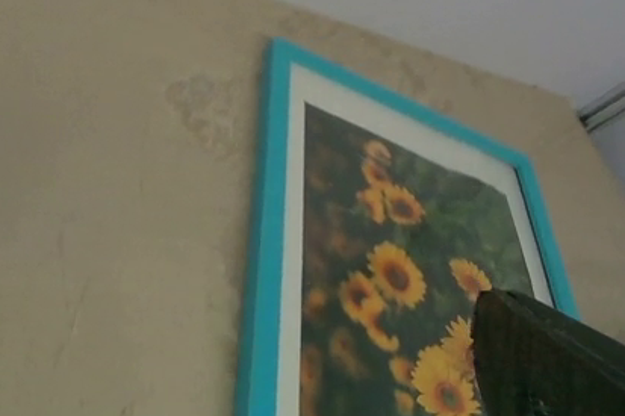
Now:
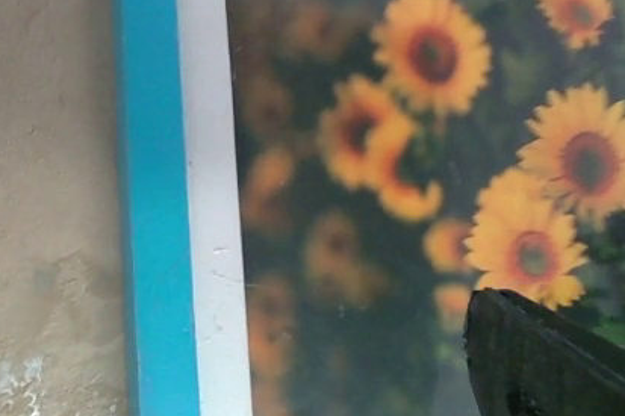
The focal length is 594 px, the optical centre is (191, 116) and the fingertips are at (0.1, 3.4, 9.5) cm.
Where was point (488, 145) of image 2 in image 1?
[424, 329]
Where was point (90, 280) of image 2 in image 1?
out of view
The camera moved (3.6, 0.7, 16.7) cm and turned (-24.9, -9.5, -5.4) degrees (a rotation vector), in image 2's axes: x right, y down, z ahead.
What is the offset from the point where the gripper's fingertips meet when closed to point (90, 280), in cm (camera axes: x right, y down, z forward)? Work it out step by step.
Same point in image 1: out of view, so can't triangulate
Depth by eye ≈ 19.9 cm
Right of the camera = (x - centre x) · depth / focal length = (90 - 191) · 19.9 / 594 = -3.4 cm
Down from the camera = (y - centre y) · depth / focal length = (280 - 116) · 19.9 / 594 = 5.5 cm
From the fingertips = (right, down, depth) - fingertips = (-3.4, 5.5, 19.9) - (0.1, 3.4, 9.5) = (-3.5, 2.1, 10.4) cm
Between the fingers? no
